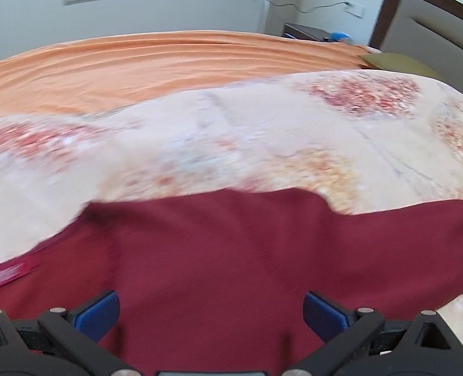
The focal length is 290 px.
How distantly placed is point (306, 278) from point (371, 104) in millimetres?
391

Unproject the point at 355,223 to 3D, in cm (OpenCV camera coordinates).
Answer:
(12.7, 3.4, 27.6)

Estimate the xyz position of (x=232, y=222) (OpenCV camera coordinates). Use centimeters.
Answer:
(0.1, 2.7, 22.7)

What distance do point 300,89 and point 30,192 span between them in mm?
423

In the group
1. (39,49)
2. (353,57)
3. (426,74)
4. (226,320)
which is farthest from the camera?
(353,57)

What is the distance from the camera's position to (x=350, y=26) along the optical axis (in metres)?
1.774

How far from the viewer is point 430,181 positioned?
0.360m

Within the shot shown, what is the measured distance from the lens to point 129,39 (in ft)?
3.030

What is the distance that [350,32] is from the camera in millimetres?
1787

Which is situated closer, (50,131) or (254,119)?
(50,131)

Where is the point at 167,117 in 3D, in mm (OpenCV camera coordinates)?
(-81, -93, 362)

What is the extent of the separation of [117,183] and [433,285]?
1.071 ft

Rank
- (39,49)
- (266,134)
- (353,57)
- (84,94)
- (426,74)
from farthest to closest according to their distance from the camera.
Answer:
(353,57) → (426,74) → (39,49) → (84,94) → (266,134)

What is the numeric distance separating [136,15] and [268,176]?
2.192 meters

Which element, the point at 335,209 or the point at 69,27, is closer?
the point at 335,209

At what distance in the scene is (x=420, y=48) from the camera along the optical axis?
1.195m

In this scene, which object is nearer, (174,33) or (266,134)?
(266,134)

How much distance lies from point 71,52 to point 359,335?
107.4 cm

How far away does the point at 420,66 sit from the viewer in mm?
1052

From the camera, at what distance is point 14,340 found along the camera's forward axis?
0.059 metres

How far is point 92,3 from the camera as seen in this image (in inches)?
65.12

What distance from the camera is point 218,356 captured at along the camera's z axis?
15.8 cm

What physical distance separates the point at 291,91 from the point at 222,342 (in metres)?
0.404
